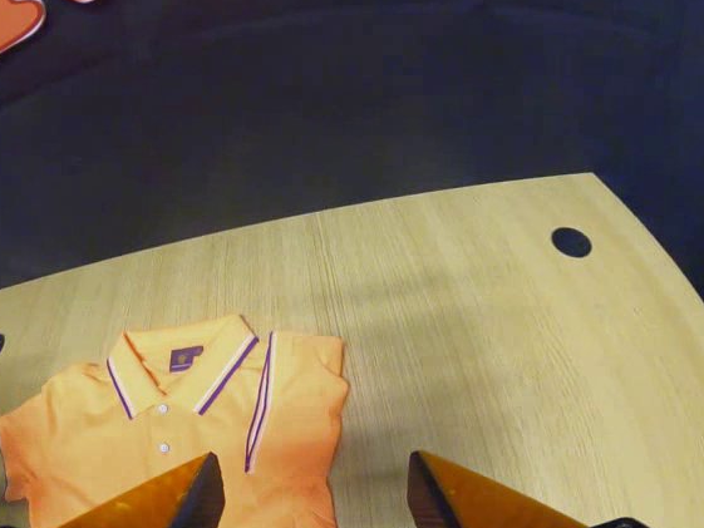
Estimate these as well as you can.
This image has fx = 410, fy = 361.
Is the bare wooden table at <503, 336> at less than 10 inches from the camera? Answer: Nope
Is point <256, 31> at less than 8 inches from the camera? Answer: Nope
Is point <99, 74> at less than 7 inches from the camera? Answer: Nope
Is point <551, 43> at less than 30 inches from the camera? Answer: Yep
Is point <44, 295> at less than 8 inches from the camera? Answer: Nope
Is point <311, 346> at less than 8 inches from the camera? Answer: Nope
